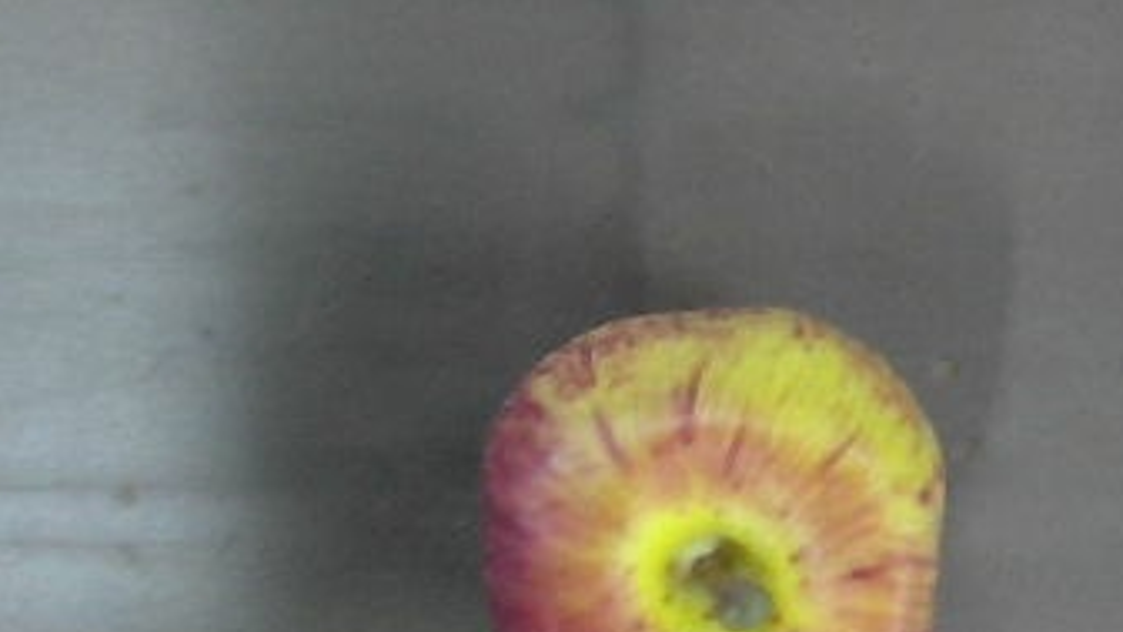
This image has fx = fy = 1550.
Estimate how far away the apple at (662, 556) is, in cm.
19.9
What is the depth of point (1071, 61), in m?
0.245
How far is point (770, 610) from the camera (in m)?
0.199
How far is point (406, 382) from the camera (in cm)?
25.9
